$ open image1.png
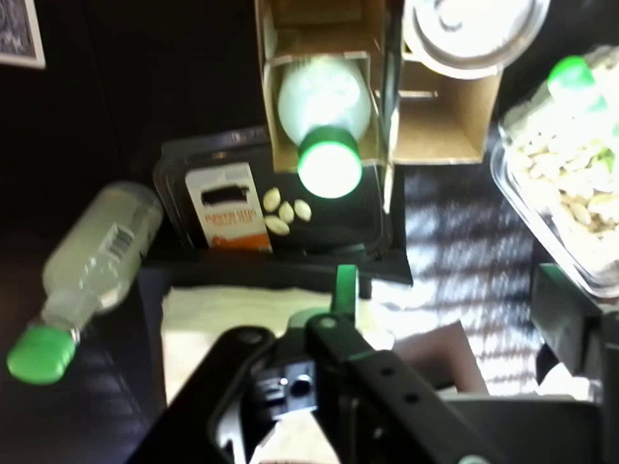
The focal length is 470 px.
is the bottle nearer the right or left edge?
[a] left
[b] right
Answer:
a
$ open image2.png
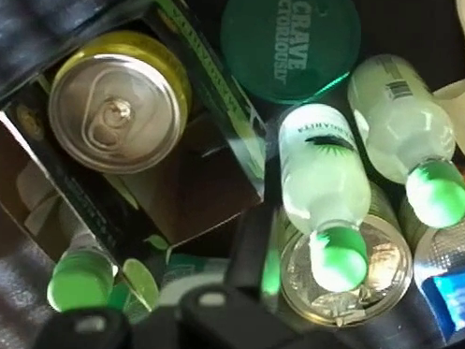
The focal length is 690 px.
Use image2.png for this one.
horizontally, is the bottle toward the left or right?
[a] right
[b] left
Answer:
a
